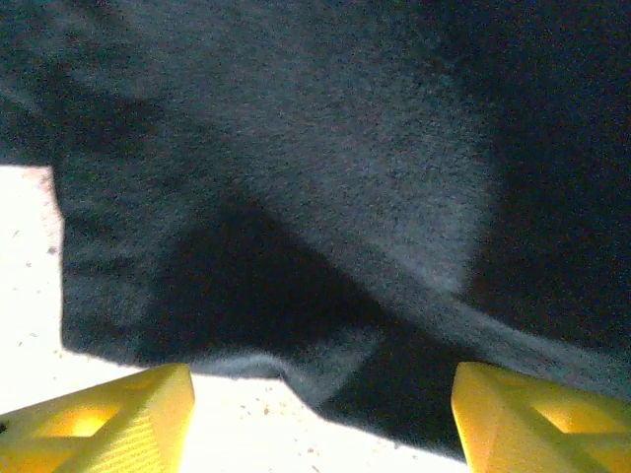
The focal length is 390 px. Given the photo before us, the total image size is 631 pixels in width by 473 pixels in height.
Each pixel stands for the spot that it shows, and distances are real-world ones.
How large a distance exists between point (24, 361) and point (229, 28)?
0.139 m

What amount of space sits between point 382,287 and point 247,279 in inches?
1.60

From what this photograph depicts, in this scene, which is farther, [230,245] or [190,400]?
[230,245]

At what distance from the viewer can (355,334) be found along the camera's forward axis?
0.114 meters

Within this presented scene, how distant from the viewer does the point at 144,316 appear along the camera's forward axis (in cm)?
12.6

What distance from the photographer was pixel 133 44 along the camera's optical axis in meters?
0.104

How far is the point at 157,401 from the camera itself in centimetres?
7.7

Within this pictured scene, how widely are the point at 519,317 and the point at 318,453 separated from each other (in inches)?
3.37

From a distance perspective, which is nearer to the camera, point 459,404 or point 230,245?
point 459,404

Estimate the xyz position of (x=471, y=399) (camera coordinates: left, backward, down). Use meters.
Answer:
(-0.034, -0.084, 0.035)

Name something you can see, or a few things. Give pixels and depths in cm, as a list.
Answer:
- t-shirt hem [237, 364]: 12.4 cm

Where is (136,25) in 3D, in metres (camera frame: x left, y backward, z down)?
(0.048, -0.102, -0.058)

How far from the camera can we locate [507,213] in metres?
0.101

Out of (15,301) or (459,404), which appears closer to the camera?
(459,404)

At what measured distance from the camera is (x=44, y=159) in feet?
0.390

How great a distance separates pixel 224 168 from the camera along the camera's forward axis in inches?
4.40

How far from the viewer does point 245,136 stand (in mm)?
109

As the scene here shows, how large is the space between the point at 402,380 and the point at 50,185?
12.5 cm
